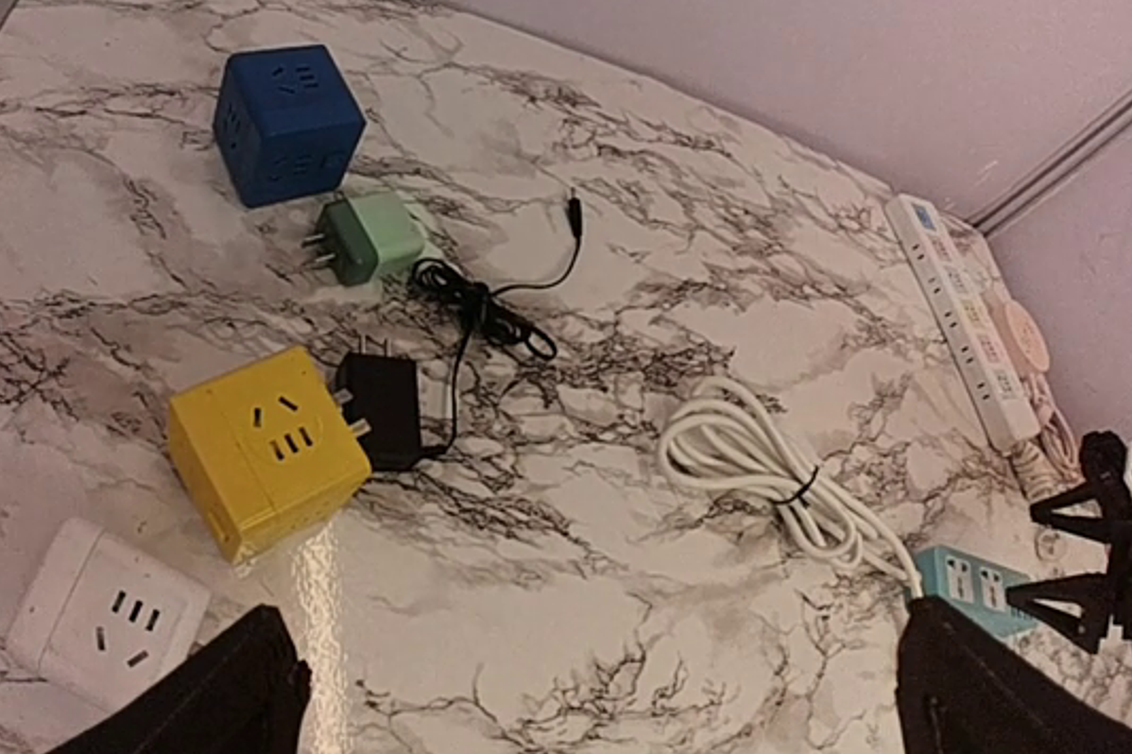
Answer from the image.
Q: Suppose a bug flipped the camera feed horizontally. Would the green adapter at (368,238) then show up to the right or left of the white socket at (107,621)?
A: left
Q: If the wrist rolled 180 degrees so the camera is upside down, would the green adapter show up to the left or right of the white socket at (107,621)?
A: left
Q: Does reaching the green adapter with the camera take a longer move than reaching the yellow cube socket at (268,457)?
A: yes
